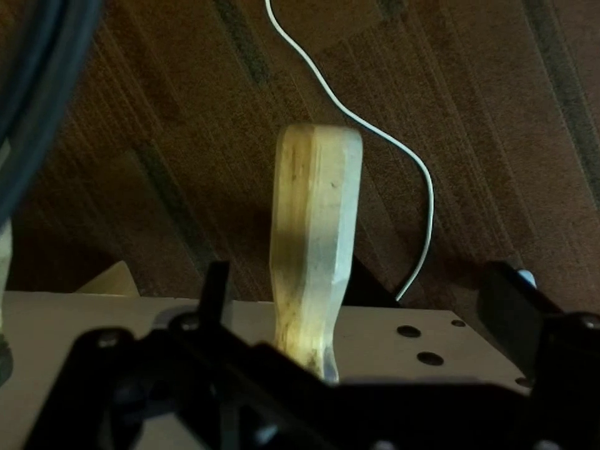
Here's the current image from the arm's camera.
**Question:** If I drew a straight line from point <409, 149> to the pale table panel at <44, 321>, how long would it be in centimeters? Round it. Don't use digits.
**Answer:** eighty-eight centimetres

**Question:** Distance of the pale table panel at <44, 321> from the lens in centimeters? Round it. Don't use digits.
**Answer:** thirty-nine centimetres

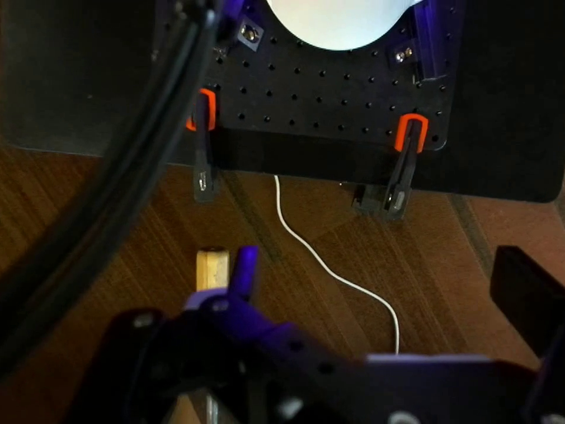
**Question:** If I drew a straight line from the perforated plate at <319, 112> to the brown floor at <430, 282>, how long would it be in centimeters? Round it. Don't use digits.
**Answer:** one hundred sixteen centimetres

**Question:** Distance of the black table at <518, 106> from the lens in centimeters? Round it. Don't use digits.
**Answer:** forty-six centimetres

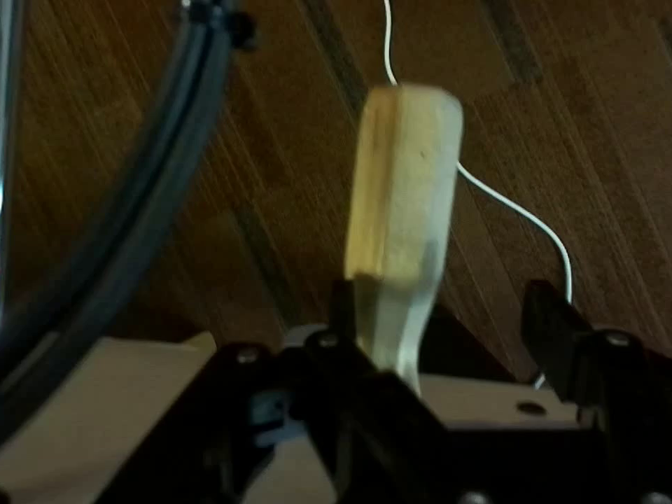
**Question:** If I drew a straight line from the wooden handle at <407, 188> to point <511, 143>, how long would it be in centimeters? Round it. Don't use digits.
**Answer:** ninety-three centimetres

**Question:** Distance of the wooden handle at <407, 188> from the lens in centimeters? Round it. Don't use digits.
**Answer:** seventeen centimetres

